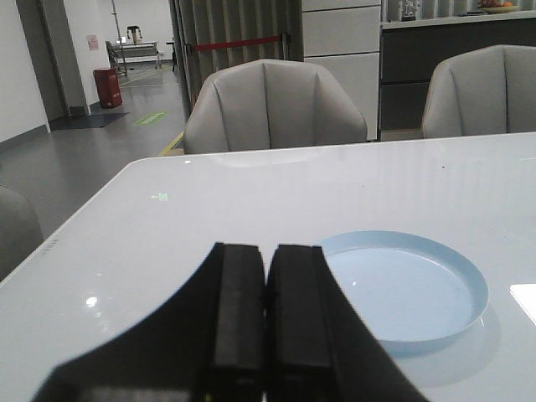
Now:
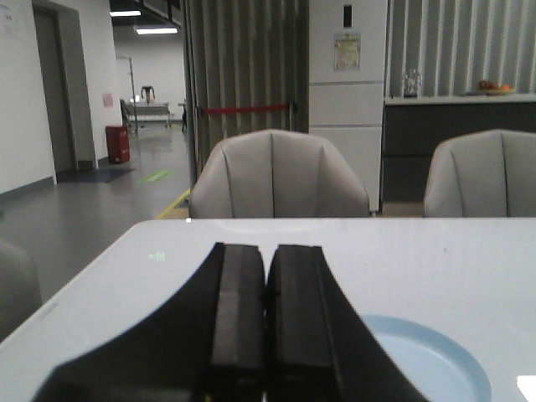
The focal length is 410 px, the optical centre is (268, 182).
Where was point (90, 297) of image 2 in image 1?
[90, 232]
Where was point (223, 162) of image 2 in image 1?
[214, 96]
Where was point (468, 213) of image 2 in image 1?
[467, 132]
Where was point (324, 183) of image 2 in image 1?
[320, 112]
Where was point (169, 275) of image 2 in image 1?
[167, 207]
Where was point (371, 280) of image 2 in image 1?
[369, 200]
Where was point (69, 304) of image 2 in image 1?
[69, 240]
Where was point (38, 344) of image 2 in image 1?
[42, 278]
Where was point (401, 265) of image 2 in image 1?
[399, 184]
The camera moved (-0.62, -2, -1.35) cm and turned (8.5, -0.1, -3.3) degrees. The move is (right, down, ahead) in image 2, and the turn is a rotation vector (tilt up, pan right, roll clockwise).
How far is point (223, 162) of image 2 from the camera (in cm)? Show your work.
In image 1: (214, 96)
Lens distortion: small
With the camera's turn undone = (214, 96) rotated by (-8.5, 0.1, 3.3) degrees = (219, 155)
Parallax in y = 155 − 162 = -7 px, too small to triangulate
Depth ≈ 116.0 cm
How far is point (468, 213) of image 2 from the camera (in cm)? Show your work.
In image 1: (467, 132)
Lens distortion: small
With the camera's turn undone = (467, 132) rotated by (-8.5, 0.1, 3.3) degrees = (468, 205)
Parallax in y = 205 − 213 = -8 px, too small to triangulate
Depth ≈ 105.4 cm
